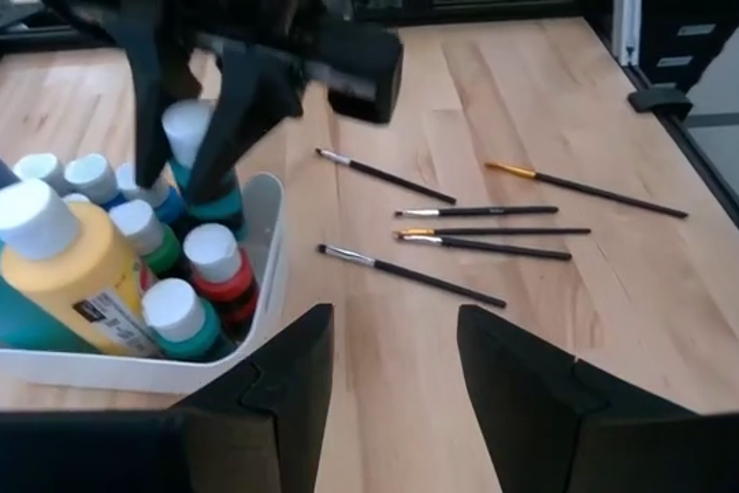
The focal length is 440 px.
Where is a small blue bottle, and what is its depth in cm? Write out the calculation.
Position in the image: (179, 314)
Edges: (157, 338), (212, 308)
Span in the image = √((212 − 157)² + (338 − 308)²) = 63 px
Real span ≈ 3.1 cm
Depth = focal length × real span ÷ span in the image = 440 × 3.1 ÷ 63 = 21.7 cm
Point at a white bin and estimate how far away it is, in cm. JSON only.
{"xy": [55, 369], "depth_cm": 25.7}
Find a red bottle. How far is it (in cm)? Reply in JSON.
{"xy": [222, 280], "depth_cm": 25.2}
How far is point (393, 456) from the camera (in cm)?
27.5
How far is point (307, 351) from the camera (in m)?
0.079
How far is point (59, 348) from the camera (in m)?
0.247
